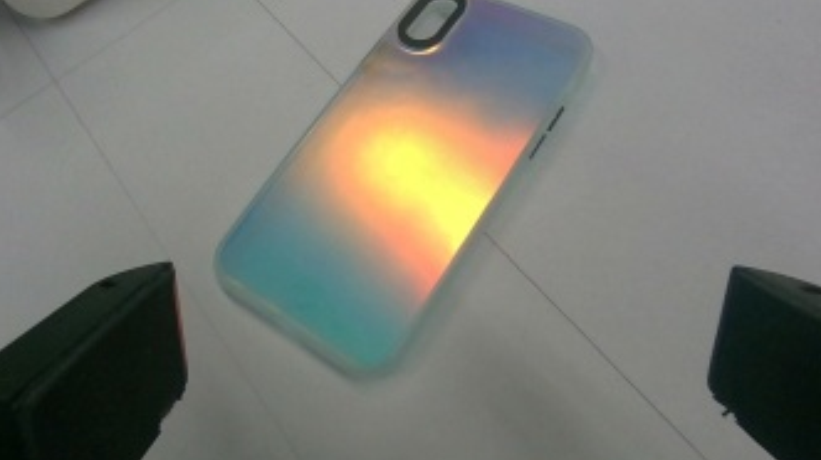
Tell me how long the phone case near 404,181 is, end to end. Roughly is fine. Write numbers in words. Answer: Six inches.
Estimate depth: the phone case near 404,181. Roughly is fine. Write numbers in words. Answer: Seven inches.
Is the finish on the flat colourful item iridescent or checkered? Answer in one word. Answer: Iridescent
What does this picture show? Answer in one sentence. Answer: A shiny multicoloured phone case lies on a white surface with thin lines, between two black gripper fingers.
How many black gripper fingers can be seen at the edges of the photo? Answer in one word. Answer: Two
